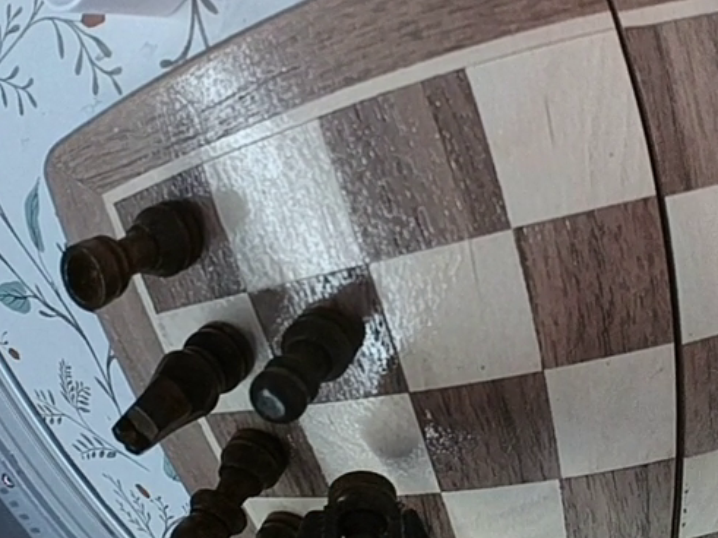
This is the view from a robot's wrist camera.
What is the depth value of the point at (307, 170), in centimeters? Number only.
9.7

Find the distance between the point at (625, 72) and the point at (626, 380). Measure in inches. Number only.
2.4

